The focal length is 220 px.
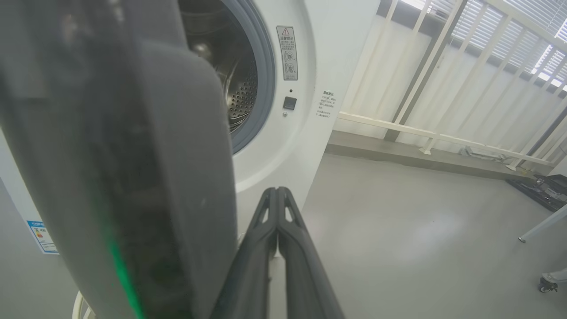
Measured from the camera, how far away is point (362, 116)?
1341 millimetres

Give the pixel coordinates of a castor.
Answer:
(547, 283)

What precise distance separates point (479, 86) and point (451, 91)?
16.7cm

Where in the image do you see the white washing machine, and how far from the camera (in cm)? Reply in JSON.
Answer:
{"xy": [287, 146], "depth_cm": 43.5}

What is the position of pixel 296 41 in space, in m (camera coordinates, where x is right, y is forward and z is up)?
(0.022, 0.340, 0.173)

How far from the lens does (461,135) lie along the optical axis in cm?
143.4

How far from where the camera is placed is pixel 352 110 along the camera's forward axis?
1.36 metres

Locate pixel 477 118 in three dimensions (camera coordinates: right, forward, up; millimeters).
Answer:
(1262, 1376, 227)

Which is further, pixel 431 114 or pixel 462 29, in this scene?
pixel 431 114

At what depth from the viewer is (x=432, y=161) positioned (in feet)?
4.52

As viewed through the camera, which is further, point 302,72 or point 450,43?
point 450,43

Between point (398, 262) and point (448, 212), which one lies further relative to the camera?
point (448, 212)

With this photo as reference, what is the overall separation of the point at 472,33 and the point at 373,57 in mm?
513

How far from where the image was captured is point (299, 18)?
1.050 ft

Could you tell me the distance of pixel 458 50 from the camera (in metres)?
1.15

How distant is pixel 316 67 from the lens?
354mm

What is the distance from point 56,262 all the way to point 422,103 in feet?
5.66

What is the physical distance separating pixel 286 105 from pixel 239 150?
0.13 metres

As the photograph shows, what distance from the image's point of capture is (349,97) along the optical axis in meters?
1.30
